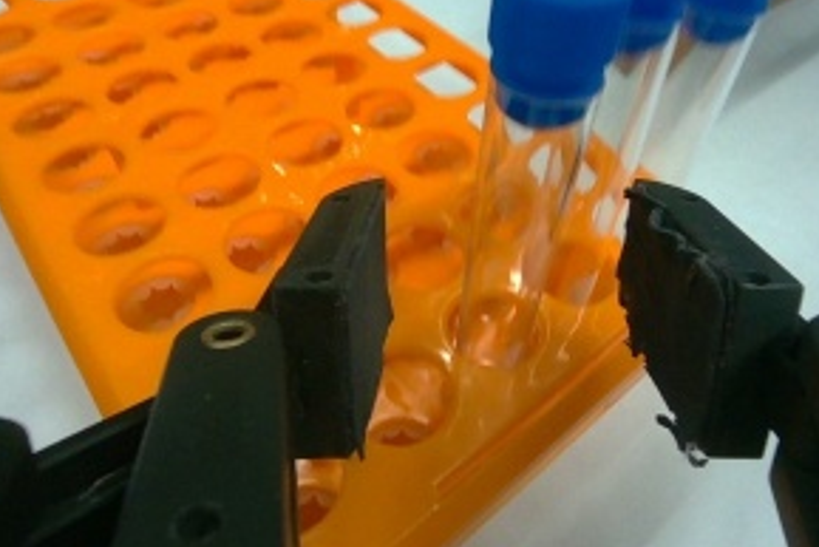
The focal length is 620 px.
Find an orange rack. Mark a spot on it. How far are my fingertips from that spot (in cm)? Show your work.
Where the fingertips would meet: at (503, 251), depth ≈ 11.4 cm
Orange rack: at (188, 77), depth ≈ 16.5 cm
Ahead = object depth - fingertip depth = 16.5 - 11.4 = 5.1 cm
Right of the fingertips ≈ -8.0 cm
Down from the fingertips ≈ -4.3 cm
Distance = sqrt(ahead^2 + right^2 + down^2) = sqrt(5.1^2 + (-8.0)^2 + (-4.3)^2) = 10.4 cm
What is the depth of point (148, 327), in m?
0.114
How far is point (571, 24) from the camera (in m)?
0.066
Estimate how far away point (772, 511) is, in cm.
14.4
